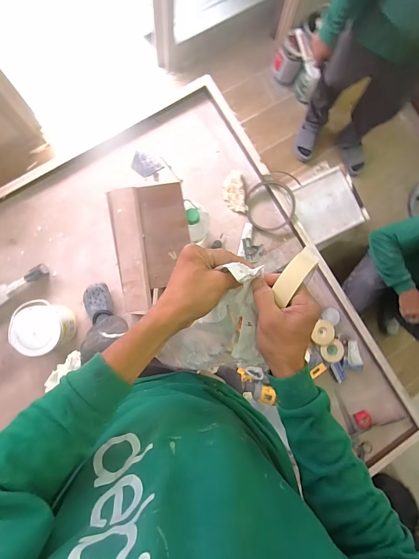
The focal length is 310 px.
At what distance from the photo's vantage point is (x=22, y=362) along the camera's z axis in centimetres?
132.0

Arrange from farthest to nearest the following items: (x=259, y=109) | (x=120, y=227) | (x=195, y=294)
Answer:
(x=259, y=109) → (x=120, y=227) → (x=195, y=294)

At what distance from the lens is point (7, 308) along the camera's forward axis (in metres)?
1.326

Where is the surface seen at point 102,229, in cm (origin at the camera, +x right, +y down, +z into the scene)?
(-46.2, -21.6, 136.0)

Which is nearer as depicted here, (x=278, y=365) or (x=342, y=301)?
(x=278, y=365)

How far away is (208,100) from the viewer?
1.408 meters

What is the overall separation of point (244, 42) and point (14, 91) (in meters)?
1.192

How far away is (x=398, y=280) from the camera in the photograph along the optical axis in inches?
49.17

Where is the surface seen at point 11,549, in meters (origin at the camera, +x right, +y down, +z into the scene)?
(-0.135, 0.185, 0.214)

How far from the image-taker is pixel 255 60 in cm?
176.1

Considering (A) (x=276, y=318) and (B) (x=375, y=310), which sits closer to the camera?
(A) (x=276, y=318)

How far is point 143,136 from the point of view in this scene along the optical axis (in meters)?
1.386

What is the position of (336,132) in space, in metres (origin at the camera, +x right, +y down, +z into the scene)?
(0.702, -0.812, 1.731)

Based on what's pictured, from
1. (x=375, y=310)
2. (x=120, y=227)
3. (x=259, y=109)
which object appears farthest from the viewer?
(x=259, y=109)

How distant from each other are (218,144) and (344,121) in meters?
0.773

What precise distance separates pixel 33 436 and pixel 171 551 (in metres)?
0.152

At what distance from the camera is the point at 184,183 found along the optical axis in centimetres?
141.7

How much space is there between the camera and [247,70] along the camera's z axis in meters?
1.780

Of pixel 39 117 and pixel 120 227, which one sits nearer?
pixel 120 227

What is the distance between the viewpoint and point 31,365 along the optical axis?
1.320 m

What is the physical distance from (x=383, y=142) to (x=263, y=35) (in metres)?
0.986

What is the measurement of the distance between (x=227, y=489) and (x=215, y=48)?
1.966 meters

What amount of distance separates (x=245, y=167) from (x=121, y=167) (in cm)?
54.7
